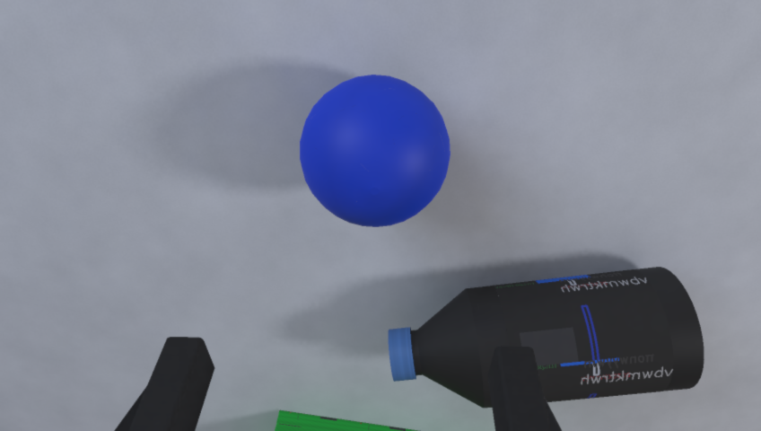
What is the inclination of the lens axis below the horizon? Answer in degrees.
56°
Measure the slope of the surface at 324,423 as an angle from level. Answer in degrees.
90°
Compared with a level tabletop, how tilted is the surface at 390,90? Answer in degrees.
77°
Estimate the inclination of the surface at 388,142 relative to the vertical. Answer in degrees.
53°
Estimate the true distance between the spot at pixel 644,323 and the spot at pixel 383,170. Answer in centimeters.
16 cm
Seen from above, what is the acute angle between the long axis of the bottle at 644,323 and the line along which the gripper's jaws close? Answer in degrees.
9°
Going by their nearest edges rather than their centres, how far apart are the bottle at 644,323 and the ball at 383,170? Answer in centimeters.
7 cm
